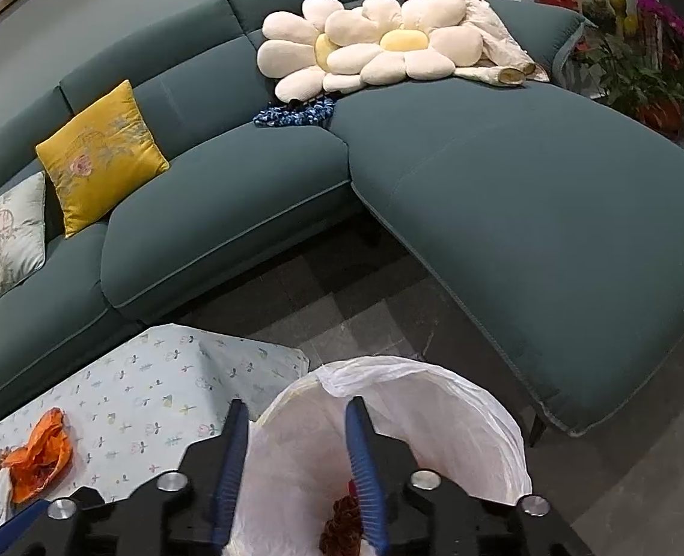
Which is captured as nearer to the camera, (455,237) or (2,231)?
(455,237)

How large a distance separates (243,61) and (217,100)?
0.188 meters

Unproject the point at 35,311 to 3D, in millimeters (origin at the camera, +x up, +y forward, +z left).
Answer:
(-68, 783, 850)

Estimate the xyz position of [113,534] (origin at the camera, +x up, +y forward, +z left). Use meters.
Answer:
(-0.053, 0.053, 0.047)

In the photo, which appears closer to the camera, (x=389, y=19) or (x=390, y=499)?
(x=390, y=499)

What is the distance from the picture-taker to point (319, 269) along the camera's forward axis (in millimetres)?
1180

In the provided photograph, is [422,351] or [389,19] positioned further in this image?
[389,19]

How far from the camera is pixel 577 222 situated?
513mm

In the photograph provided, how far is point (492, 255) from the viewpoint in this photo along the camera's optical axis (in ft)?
1.746

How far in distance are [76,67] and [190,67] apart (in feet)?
1.620

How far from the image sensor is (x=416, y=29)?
3.515 ft

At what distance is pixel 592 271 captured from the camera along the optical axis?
0.456 meters

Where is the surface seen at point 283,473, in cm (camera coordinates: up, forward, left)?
(-21.2, 36.3, 5.9)

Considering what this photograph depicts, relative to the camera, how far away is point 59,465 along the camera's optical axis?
0.340 m

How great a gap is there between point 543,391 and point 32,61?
6.315ft

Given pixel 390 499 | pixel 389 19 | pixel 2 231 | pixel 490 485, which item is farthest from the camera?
pixel 389 19

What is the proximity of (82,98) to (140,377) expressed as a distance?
4.051ft

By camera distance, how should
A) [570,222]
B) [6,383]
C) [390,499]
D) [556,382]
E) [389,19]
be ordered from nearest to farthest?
[390,499], [556,382], [570,222], [6,383], [389,19]

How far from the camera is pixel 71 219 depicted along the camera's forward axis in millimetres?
999

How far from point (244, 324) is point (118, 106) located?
34.00 inches

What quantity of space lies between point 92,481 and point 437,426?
425 mm

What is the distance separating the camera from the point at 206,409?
38.7 centimetres

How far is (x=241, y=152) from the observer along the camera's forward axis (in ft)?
3.157
